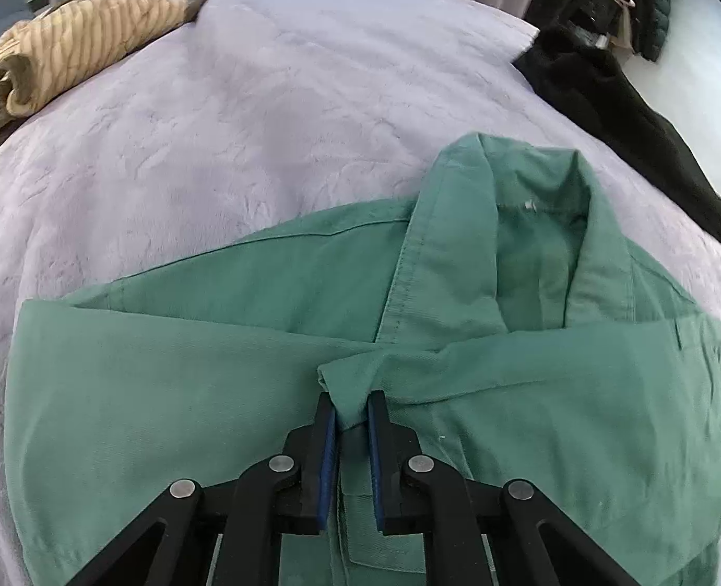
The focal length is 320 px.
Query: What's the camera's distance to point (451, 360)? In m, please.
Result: 0.129 meters
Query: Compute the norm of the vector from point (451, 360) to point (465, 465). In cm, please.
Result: 4.7 centimeters
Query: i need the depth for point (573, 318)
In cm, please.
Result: 15.8 centimeters
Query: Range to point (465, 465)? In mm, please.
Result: 119 millimeters
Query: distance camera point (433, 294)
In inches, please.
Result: 5.5 inches
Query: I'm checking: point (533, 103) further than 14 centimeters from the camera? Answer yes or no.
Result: yes
